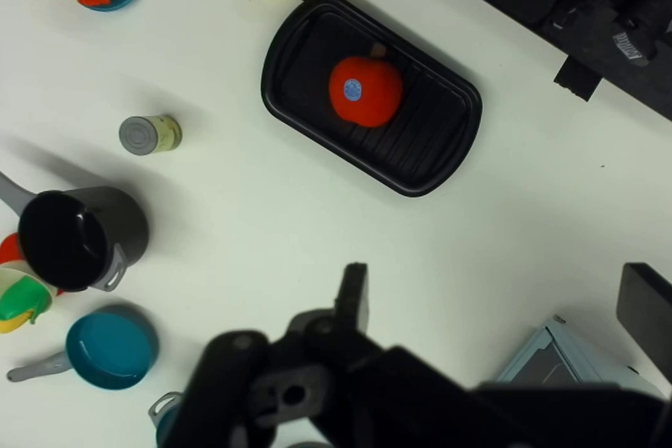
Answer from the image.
More than 13 inches wide: is that true of the black tray?
A: No
B: Yes
Answer: A
longest dimension the black tray
A: 10 inches
B: 7 inches
Answer: A
